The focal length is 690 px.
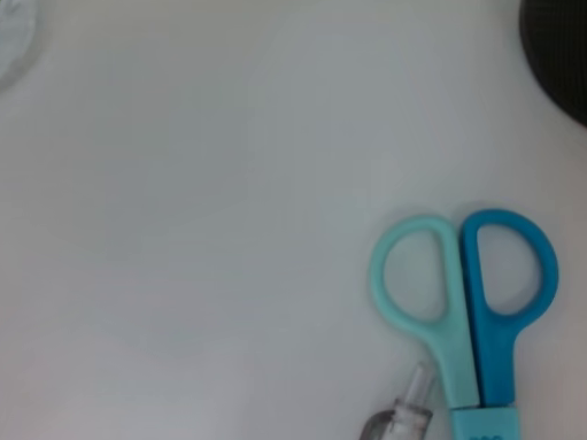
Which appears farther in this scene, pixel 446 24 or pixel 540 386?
pixel 446 24

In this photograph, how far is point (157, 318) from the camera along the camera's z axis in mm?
199

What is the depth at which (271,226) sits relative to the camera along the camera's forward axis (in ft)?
0.666

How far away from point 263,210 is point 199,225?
0.76 inches

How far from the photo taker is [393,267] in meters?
0.198

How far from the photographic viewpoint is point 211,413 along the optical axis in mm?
193

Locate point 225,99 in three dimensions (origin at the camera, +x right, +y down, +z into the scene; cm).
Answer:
(-2.1, -3.7, 21.2)

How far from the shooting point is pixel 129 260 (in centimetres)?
20.4

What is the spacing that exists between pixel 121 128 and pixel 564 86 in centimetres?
12.9

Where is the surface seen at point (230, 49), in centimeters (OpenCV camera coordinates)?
(-1.9, -5.3, 21.6)

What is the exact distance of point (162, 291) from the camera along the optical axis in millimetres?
201

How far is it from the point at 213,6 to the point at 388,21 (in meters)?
0.055

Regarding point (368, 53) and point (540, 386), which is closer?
point (540, 386)

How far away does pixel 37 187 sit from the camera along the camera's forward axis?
0.210 m

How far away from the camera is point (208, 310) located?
0.652 ft

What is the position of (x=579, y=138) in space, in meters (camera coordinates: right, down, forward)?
(0.084, -0.024, 0.202)

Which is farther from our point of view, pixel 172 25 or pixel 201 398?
pixel 172 25

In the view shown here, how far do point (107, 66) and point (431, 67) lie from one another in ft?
0.325

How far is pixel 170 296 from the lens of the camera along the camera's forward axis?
7.89 inches

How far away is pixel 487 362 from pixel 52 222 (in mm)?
130

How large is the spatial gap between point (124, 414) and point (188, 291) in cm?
3.7
